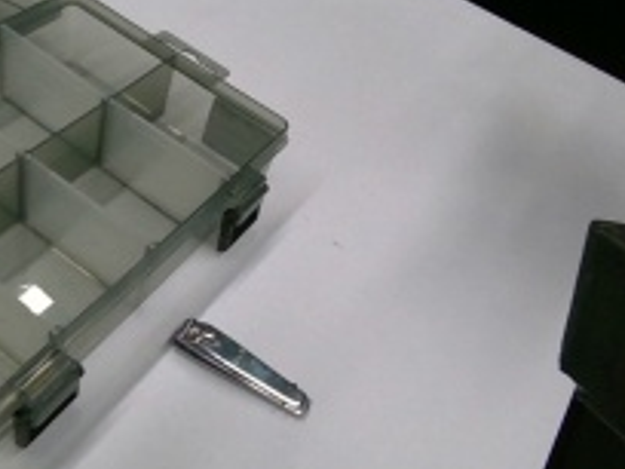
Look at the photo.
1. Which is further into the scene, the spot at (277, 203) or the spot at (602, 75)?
It would be the spot at (602, 75).
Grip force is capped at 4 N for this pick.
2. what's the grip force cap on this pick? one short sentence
The grip force is capped at 4 N.
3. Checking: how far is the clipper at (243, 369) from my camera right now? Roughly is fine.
The clipper at (243, 369) sits about 0.25 m away.
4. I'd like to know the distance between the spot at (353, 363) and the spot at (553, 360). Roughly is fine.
About 0.10 m apart.
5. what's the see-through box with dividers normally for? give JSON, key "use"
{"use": "sorting and storing small items"}
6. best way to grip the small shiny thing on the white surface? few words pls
Pinch across its narrow width
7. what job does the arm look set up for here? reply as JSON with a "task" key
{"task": "probably picking up the nail clipper"}
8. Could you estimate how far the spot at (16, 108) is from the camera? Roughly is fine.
About 0.30 m from the camera.
